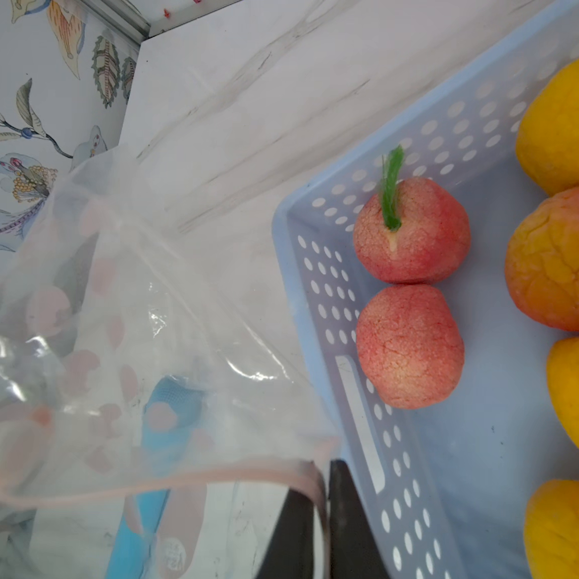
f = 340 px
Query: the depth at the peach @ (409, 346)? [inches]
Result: 6.8
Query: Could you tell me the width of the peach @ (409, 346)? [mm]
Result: 54
